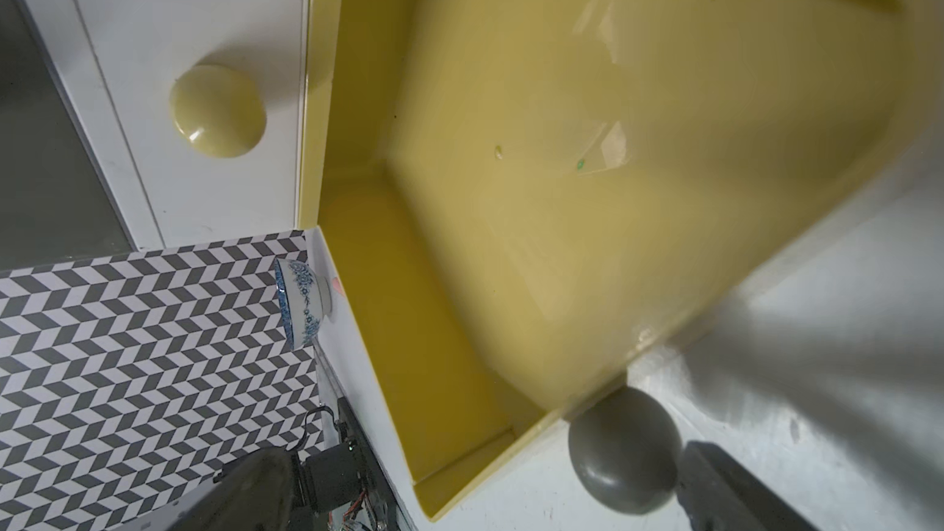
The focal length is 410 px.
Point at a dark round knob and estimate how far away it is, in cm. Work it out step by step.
Pixel: (623, 437)
Edges: (583, 484), (673, 424)
Span in the image = sqrt((673 - 583)^2 + (484 - 424)^2) = 108 px
True span ≈ 2.6 cm
Depth = focal length * true span / span in the image = 410 * 2.6 / 108 = 9.9 cm
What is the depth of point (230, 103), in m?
0.135
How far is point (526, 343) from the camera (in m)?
0.161
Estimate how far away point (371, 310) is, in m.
0.197
